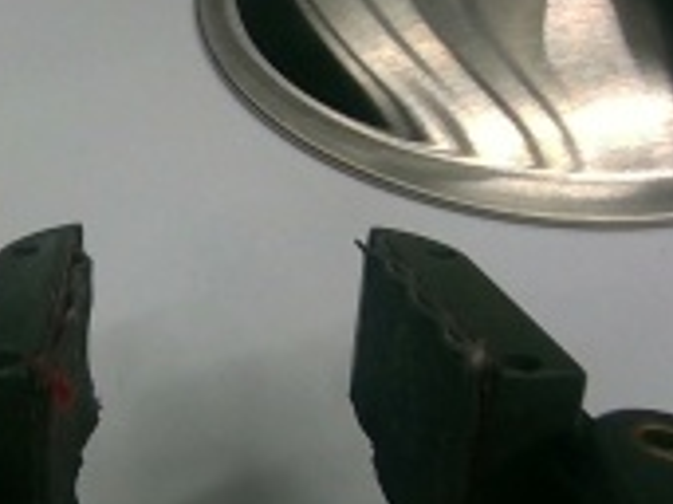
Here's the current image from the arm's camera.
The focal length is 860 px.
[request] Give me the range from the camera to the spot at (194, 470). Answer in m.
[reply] 0.123
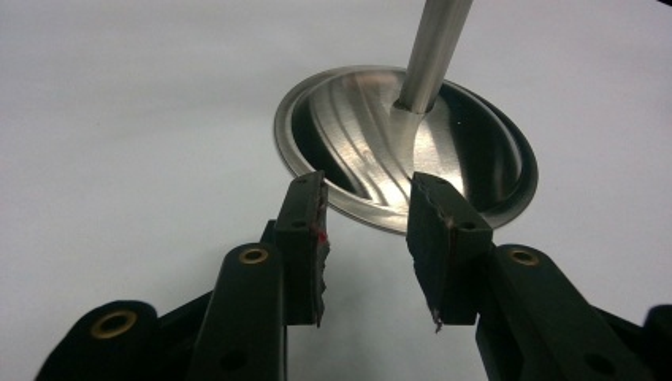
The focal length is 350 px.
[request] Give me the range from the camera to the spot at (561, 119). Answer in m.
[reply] 0.231
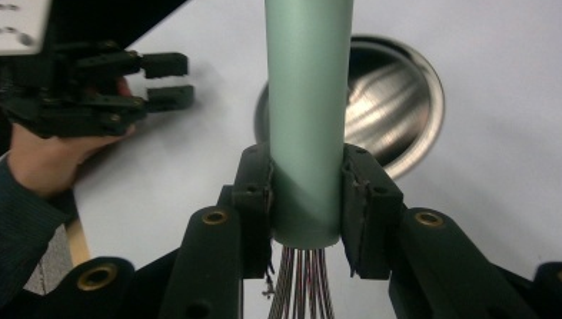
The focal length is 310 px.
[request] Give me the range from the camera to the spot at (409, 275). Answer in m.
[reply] 0.066
